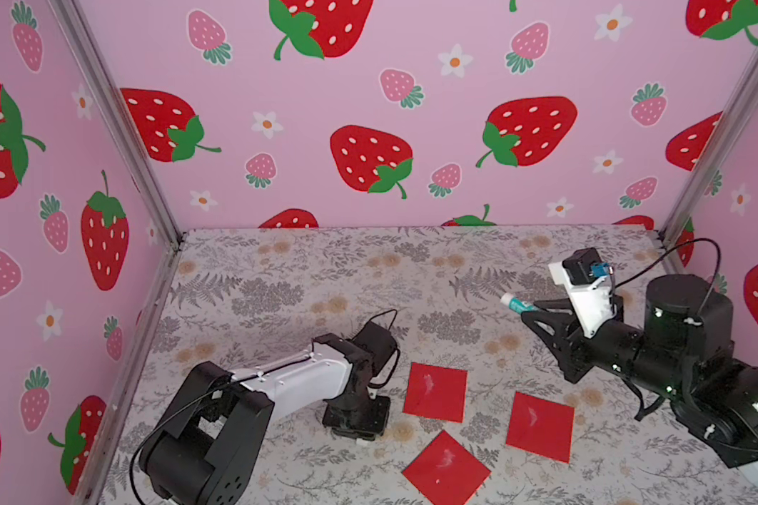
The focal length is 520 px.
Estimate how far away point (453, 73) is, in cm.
97.7
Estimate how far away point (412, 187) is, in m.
1.18
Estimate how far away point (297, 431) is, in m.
0.93
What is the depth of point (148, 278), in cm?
119.7
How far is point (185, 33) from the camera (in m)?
0.91
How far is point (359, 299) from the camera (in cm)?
112.0
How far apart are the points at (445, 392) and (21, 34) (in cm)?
89.2
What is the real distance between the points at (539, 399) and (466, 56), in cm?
64.8
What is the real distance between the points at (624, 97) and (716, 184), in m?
0.30
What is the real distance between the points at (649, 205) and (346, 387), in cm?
89.7
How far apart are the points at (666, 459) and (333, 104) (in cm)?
88.8
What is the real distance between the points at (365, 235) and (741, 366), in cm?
87.0
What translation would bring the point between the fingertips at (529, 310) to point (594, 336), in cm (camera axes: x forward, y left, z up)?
-9.5, -4.7, -2.3
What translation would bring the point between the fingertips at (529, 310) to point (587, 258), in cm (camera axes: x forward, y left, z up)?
-11.9, -3.1, 6.1
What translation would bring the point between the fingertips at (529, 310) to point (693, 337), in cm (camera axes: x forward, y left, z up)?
-19.7, -9.7, -1.4
